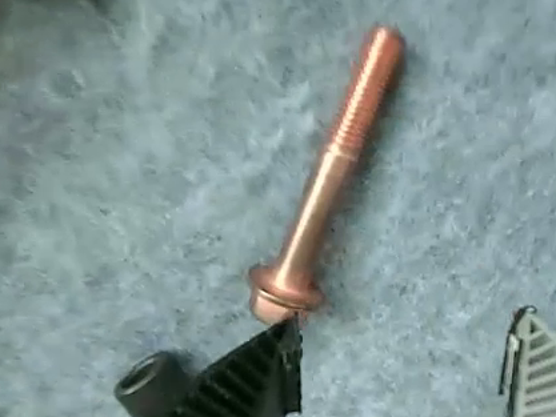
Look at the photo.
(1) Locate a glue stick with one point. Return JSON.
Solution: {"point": null}
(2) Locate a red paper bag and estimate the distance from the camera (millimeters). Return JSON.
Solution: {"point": null, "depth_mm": null}
(3) Can the camera see the loose bolt right now? Return JSON.
Solution: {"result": true}
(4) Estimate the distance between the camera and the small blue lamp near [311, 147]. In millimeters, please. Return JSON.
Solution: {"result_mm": null}
